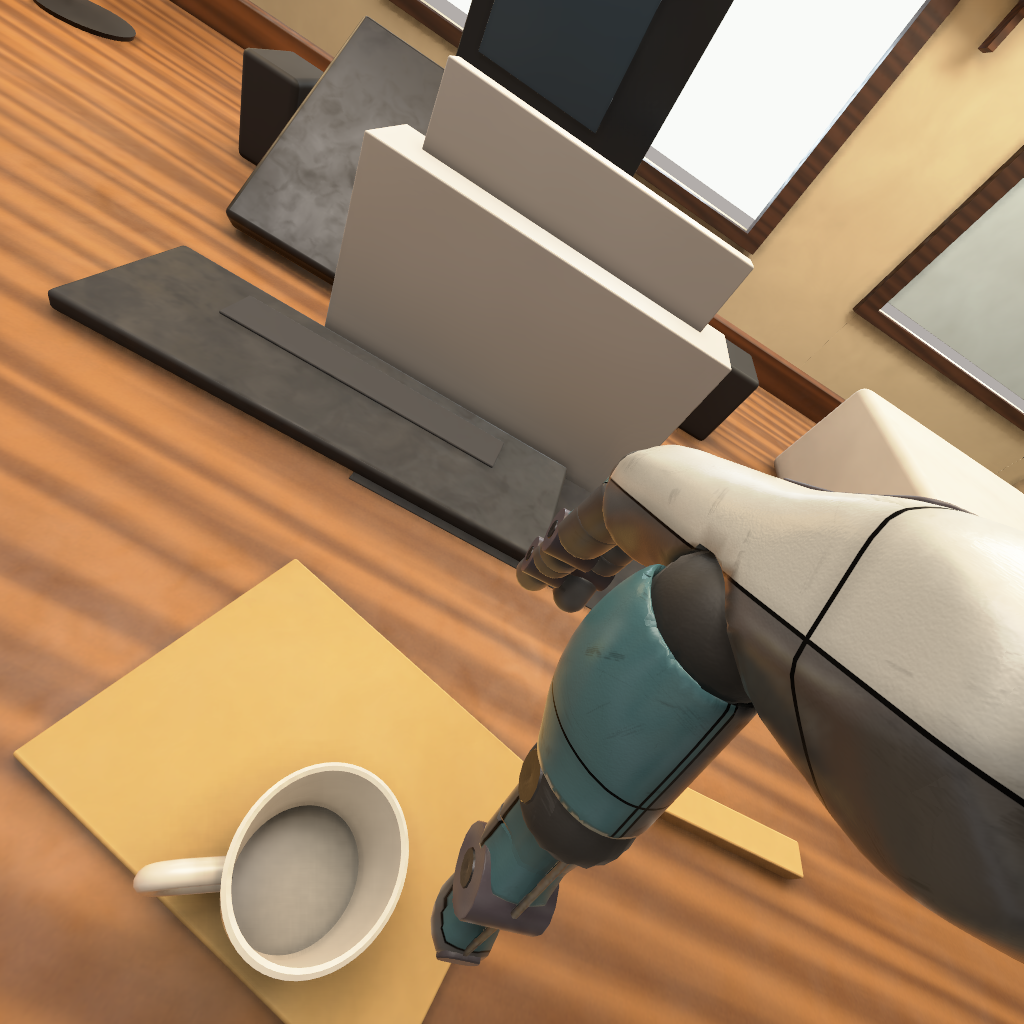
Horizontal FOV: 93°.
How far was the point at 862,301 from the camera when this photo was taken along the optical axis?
2503mm

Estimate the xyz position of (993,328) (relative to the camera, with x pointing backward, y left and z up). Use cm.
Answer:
(-243.9, -243.9, 93.0)

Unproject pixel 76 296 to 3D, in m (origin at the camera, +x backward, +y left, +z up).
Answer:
(-0.464, 0.420, 0.208)

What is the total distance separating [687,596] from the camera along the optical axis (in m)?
0.091

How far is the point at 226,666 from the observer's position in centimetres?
34.5

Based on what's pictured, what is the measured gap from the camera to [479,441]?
0.599 metres

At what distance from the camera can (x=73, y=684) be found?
30.8cm

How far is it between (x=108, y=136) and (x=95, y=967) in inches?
37.42

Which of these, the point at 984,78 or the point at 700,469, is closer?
the point at 700,469

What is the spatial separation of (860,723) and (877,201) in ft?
10.254

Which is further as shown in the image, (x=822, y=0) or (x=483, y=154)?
(x=822, y=0)

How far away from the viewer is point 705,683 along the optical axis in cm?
8.9

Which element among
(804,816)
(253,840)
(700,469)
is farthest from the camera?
(804,816)

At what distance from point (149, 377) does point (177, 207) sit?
0.350 meters

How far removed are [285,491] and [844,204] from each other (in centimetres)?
294.0

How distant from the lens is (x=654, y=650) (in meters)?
0.091

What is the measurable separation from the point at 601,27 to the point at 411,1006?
3.354 feet

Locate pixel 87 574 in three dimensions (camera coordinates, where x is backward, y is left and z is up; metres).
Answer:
(-0.348, 0.307, -0.045)

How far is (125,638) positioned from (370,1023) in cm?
28.3

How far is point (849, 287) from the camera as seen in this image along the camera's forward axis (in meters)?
2.496

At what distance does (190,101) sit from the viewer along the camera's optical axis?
85.5 centimetres

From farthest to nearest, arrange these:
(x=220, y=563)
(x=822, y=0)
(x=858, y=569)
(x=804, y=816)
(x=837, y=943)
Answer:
(x=822, y=0) > (x=804, y=816) > (x=837, y=943) > (x=220, y=563) > (x=858, y=569)

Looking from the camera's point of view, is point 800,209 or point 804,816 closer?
point 804,816
